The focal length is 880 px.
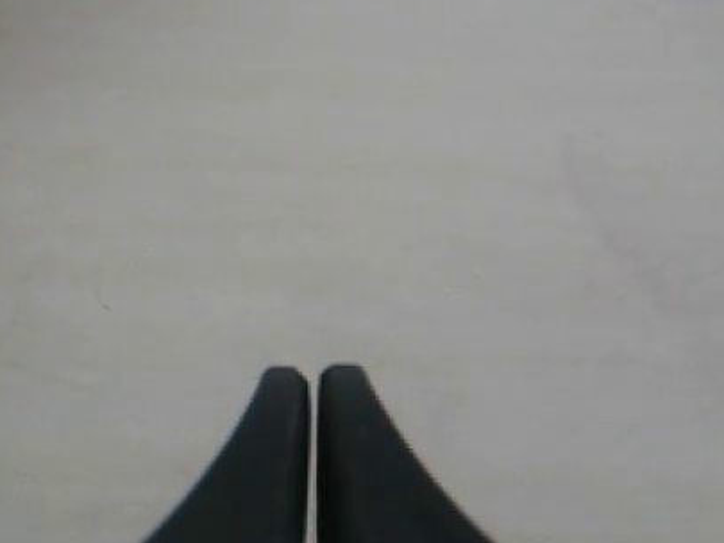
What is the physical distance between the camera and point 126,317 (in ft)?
1.237

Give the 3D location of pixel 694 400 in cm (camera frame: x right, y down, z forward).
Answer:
(12.7, 4.9, 35.3)

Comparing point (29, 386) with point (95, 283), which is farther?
point (95, 283)

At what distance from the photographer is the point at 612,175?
47.4cm

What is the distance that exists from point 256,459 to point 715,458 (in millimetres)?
282

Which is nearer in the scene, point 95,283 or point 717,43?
point 95,283

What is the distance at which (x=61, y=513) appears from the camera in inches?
11.97

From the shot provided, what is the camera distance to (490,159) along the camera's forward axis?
19.01 inches

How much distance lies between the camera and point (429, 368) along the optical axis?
0.361 m

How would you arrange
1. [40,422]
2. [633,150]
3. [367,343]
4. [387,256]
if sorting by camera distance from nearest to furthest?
[40,422], [367,343], [387,256], [633,150]

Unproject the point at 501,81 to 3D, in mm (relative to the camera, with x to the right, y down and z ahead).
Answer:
(89, -121, 555)

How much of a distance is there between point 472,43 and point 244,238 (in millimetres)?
260

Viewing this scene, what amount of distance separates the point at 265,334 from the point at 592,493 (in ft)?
0.460

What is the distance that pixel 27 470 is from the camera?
31.7cm

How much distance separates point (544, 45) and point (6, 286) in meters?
0.385

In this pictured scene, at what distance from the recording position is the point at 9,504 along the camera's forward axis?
30.5 centimetres

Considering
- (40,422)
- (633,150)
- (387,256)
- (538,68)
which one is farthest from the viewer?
(538,68)

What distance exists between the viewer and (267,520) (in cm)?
8.1

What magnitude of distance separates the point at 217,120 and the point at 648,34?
31.2 cm

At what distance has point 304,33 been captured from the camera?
1.983ft

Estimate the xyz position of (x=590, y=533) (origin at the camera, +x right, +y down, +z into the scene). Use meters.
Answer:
(0.075, 0.086, 0.307)

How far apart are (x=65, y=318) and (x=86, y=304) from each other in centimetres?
1.1

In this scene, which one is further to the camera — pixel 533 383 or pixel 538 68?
pixel 538 68
